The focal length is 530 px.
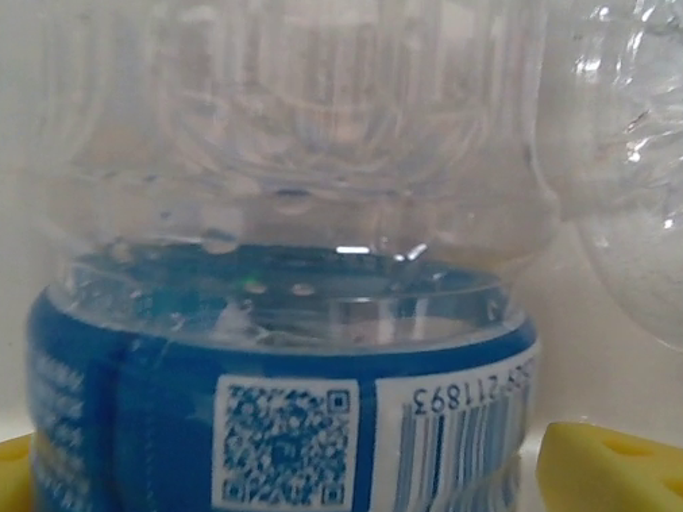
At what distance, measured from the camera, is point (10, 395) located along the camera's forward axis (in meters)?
0.109

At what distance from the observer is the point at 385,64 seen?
9.9cm

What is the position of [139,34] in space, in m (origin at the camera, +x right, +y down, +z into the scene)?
(-0.038, -0.042, 0.097)

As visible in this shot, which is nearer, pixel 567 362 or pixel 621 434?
pixel 621 434

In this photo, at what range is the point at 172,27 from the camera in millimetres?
97

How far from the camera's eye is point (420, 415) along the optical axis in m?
0.056

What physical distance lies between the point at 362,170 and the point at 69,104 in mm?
58

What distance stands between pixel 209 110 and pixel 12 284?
0.055m

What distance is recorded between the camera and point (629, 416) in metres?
0.111

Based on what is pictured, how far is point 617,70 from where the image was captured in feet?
0.327

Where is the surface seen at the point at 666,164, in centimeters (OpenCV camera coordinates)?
(6.1, -1.7, 10.3)

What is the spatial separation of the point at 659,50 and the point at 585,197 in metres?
0.029

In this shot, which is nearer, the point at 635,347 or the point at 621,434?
the point at 621,434

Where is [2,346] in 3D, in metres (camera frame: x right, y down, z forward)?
(-0.072, 0.019, 0.107)

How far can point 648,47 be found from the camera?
99 mm

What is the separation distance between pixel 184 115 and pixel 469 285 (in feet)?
0.206

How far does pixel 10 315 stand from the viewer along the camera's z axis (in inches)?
4.18

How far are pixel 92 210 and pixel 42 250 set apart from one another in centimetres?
1.4

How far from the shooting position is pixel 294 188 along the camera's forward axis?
99 mm

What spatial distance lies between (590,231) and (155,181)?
3.30 inches
